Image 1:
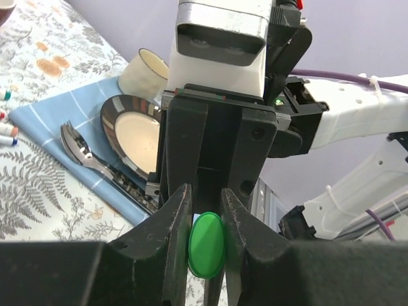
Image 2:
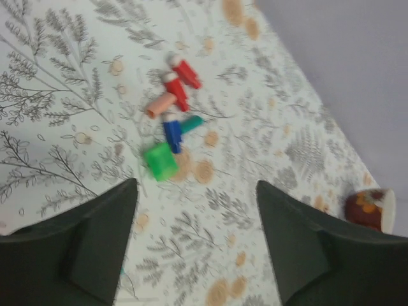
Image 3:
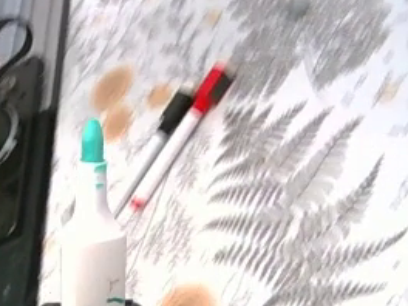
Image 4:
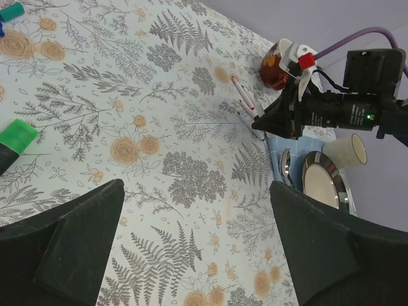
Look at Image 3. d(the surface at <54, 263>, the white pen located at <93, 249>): 31.1 cm
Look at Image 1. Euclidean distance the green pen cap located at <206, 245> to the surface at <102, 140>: 37.8 cm
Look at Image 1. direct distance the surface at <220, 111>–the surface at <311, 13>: 58.5 cm
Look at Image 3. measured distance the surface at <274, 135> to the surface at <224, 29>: 10.9 cm
